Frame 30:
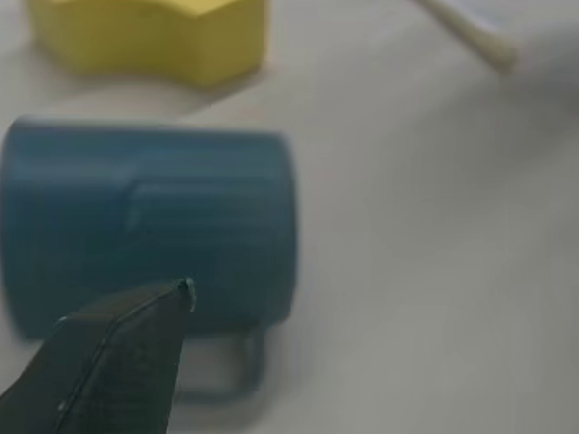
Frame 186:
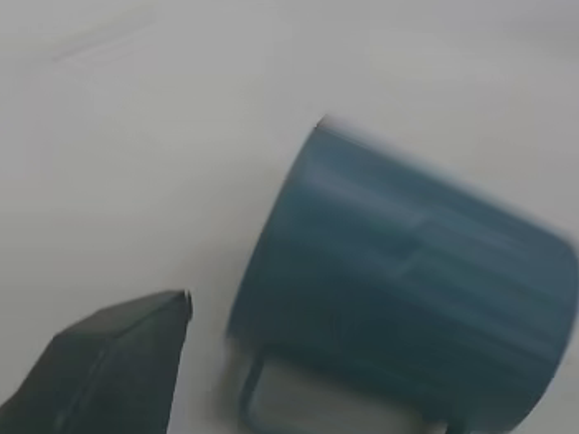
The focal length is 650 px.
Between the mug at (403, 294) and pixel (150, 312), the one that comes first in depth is pixel (150, 312).
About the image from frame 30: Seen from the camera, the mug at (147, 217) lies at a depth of 19.7 centimetres.
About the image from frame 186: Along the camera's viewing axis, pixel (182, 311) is 9.7 centimetres out.
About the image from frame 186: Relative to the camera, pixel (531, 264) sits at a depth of 17.2 centimetres.
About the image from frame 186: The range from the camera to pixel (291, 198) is 17.1 centimetres.
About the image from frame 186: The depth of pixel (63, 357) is 7.3 centimetres.
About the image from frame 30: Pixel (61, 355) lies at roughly 7.1 centimetres from the camera.
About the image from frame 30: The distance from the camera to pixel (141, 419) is 8.0 centimetres.
